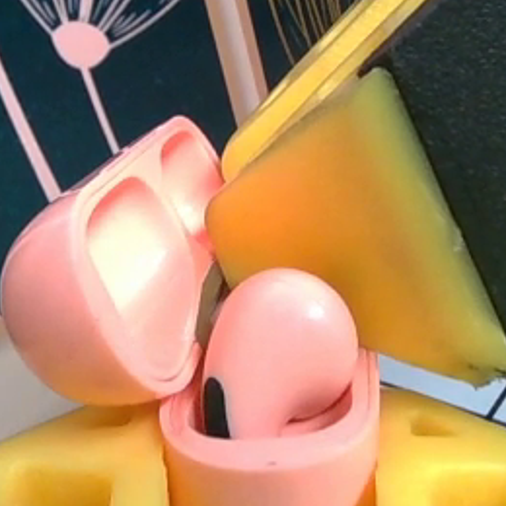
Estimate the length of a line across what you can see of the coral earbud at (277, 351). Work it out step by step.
Physical span ≈ 1.5 cm
Endpoints: (207, 360), (357, 343)
Span in the image = √((357 − 207)² + (360 − 343)²) = 151 px
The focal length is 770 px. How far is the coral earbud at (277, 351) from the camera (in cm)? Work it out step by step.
Distance = focal length × physical span ÷ span in the image = 770 × 1.5 ÷ 151 = 7.6 cm
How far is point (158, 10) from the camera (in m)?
0.544
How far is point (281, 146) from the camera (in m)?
0.081
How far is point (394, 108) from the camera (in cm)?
6.9
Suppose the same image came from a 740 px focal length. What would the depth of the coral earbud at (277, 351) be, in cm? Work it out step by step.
Distance = focal length × physical span ÷ span in the image = 740 × 1.5 ÷ 151 = 7.4 cm
